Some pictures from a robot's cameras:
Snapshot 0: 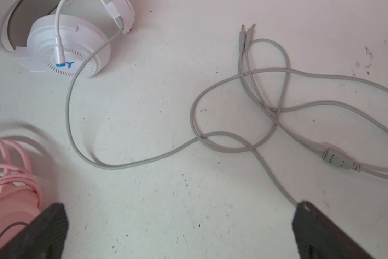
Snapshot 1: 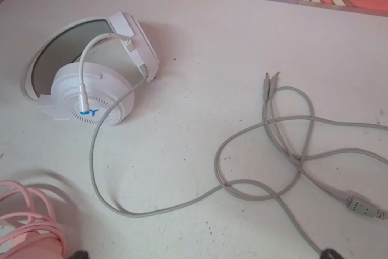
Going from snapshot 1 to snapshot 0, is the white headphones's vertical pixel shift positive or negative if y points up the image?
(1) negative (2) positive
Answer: (2) positive
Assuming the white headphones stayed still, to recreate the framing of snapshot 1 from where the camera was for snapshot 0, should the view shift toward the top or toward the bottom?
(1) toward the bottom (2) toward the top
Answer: (2) toward the top
